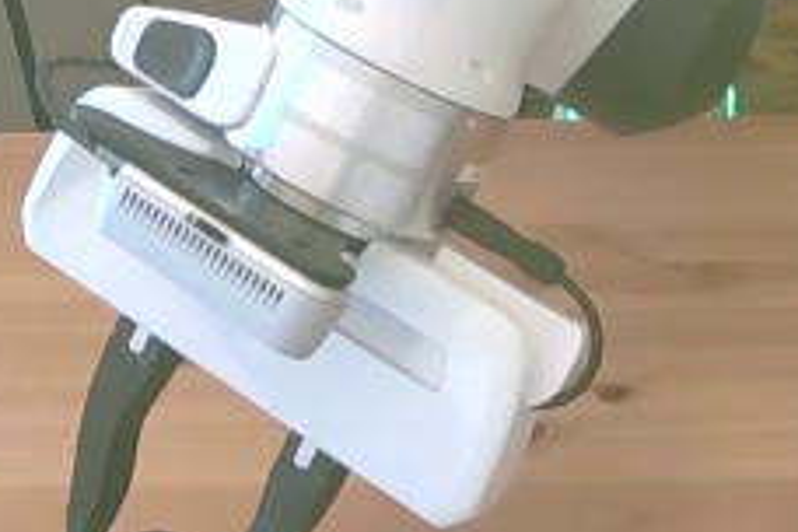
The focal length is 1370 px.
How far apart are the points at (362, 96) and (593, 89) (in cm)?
13.1
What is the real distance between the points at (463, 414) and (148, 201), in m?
0.135
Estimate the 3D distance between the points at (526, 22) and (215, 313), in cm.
14.4
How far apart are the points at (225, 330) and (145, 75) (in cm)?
8.9
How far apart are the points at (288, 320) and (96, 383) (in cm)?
8.7
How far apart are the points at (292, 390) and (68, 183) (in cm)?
11.2
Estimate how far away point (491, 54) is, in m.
0.422
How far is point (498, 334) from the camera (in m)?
0.425
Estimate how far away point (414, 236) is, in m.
0.436
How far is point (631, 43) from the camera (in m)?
0.499
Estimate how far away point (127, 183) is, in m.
0.476
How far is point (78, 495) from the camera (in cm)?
49.6
